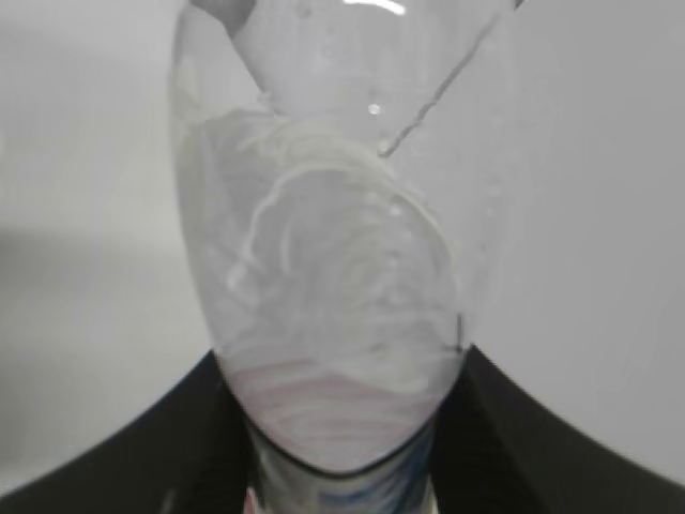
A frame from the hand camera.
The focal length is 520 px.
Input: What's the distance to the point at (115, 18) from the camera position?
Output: The depth is 0.476 m.
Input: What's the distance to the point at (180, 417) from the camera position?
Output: The depth is 0.079 m.
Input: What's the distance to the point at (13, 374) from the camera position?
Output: The depth is 0.268 m.
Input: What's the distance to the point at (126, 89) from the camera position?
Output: The depth is 0.453 m.
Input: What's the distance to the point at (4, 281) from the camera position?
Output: The depth is 0.302 m.
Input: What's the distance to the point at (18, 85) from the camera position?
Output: The depth is 0.412 m.
